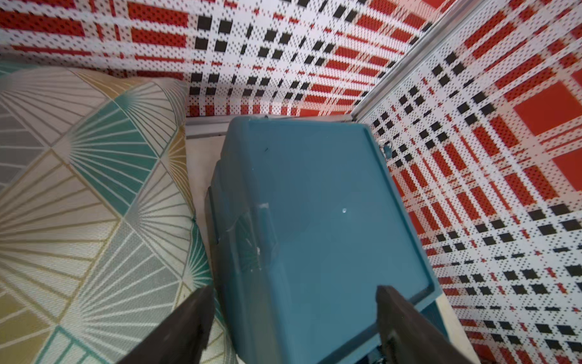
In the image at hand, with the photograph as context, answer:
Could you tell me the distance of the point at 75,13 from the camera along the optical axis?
24.2cm

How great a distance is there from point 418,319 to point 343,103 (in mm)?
641

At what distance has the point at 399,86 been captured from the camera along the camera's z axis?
1.991 ft

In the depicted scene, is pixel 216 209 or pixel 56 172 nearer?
pixel 56 172

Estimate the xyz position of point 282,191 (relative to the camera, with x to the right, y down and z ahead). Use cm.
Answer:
(-0.7, 0.8, 18.8)

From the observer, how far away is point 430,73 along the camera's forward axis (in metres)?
0.540

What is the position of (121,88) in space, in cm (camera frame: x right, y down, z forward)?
(-19.2, -10.0, 24.3)

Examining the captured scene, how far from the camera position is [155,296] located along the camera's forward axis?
189 millimetres

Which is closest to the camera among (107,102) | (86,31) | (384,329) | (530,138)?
(384,329)

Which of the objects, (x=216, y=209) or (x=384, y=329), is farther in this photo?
(x=216, y=209)

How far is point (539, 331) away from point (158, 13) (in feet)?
2.994

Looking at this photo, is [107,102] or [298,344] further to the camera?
[107,102]

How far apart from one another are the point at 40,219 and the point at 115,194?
0.046m

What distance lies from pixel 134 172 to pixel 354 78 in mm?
544

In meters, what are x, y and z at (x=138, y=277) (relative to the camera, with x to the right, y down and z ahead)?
(-0.130, 0.076, 0.186)

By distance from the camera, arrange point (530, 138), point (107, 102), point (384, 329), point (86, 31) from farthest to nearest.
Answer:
point (530, 138), point (86, 31), point (107, 102), point (384, 329)

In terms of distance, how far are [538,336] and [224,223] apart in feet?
2.386

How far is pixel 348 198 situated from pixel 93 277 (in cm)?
22.4

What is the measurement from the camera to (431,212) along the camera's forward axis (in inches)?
23.98

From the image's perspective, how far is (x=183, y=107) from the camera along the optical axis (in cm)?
32.0

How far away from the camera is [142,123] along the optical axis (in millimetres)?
238

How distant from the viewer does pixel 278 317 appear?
0.487 feet

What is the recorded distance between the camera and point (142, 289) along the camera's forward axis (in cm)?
18.5
